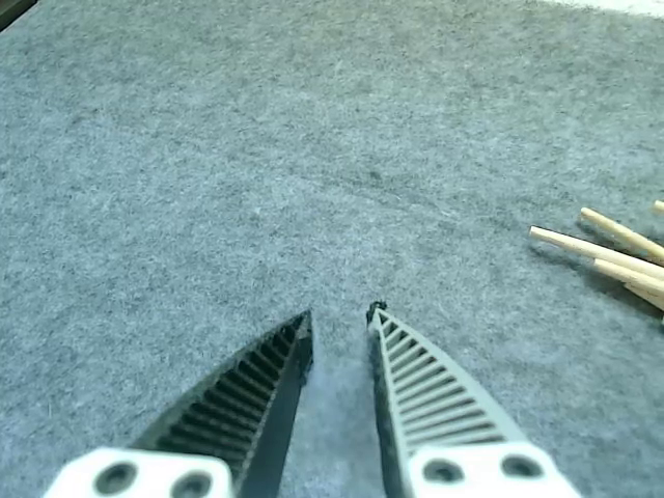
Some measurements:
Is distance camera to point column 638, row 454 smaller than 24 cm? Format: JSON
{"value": true}
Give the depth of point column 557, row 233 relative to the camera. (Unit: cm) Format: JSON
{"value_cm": 19.1}
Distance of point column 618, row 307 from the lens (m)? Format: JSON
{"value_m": 0.177}
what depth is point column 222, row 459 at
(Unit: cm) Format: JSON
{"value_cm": 8.4}
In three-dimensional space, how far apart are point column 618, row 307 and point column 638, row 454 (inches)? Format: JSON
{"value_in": 2.1}
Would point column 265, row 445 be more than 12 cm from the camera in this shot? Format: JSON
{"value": false}
